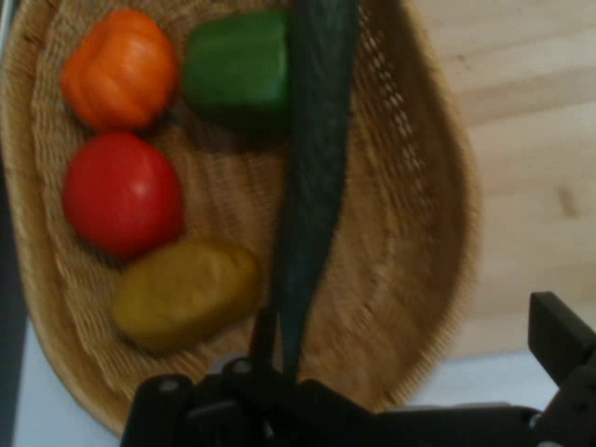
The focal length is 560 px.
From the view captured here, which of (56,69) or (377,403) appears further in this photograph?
(56,69)

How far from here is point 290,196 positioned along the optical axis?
1.066 feet

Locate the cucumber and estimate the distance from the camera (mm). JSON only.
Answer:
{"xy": [313, 187], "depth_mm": 317}

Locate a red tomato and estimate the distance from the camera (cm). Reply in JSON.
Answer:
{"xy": [121, 194], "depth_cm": 33.0}

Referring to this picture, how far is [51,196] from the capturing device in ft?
1.212

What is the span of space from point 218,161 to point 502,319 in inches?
8.37

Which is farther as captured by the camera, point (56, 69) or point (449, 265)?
point (56, 69)

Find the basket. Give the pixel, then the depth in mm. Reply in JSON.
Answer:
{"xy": [438, 233], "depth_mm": 326}

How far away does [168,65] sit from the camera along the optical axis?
1.191ft

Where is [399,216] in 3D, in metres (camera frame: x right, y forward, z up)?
(0.063, 0.355, 0.004)

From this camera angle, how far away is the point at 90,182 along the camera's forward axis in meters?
0.332

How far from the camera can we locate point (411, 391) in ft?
0.948

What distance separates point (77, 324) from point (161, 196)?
9.7 centimetres

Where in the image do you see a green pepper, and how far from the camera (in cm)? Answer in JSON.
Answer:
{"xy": [237, 71], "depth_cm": 33.5}

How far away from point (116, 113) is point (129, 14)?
66mm

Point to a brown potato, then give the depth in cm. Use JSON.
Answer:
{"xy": [186, 294], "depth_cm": 32.9}

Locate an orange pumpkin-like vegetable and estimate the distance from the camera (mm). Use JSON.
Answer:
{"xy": [119, 67], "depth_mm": 346}

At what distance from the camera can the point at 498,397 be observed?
345 mm

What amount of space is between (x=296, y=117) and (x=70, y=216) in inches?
5.78

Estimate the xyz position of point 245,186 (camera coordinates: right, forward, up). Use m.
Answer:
(-0.037, 0.385, 0.025)

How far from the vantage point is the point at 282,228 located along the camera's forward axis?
331 millimetres

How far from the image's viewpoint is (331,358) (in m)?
0.347
